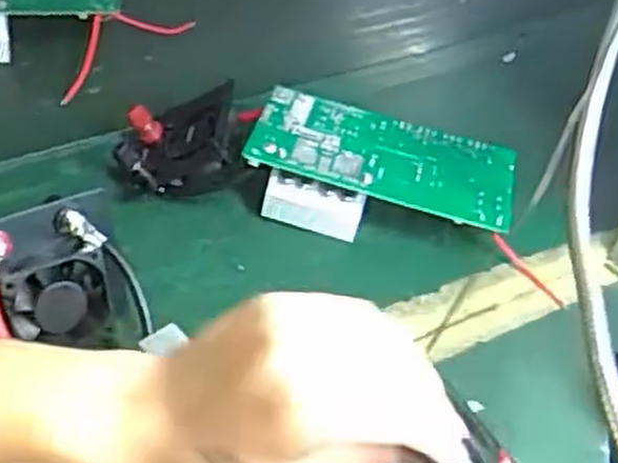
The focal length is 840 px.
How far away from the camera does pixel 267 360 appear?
0.316 meters

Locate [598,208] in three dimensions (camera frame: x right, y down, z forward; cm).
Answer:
(26.4, -2.1, 77.0)

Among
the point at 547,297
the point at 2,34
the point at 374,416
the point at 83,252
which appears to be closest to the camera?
the point at 374,416

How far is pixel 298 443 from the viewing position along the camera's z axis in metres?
0.308

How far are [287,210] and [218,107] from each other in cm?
10.2

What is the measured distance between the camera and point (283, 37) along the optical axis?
1.175m

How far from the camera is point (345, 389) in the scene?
0.331m

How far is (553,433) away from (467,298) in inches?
4.24

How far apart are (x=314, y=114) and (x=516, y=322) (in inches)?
8.21

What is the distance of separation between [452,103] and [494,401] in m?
0.395

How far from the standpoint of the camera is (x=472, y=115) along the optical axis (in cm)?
83.8

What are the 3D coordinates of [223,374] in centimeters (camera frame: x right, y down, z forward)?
(-3.3, 5.5, 32.4)

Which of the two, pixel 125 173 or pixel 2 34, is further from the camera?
pixel 2 34

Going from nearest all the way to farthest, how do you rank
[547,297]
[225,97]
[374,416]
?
[374,416] → [547,297] → [225,97]

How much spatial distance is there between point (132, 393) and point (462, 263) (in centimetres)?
33.4

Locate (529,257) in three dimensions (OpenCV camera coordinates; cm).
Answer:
(16.0, 1.9, 61.3)

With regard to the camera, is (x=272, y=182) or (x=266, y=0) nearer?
(x=272, y=182)

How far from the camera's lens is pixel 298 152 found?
1.914 feet

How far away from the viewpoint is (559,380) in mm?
529

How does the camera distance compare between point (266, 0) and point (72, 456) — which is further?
point (266, 0)

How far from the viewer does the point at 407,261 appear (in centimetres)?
62.2

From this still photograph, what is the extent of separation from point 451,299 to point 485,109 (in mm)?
324

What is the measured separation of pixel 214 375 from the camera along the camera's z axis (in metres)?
0.327
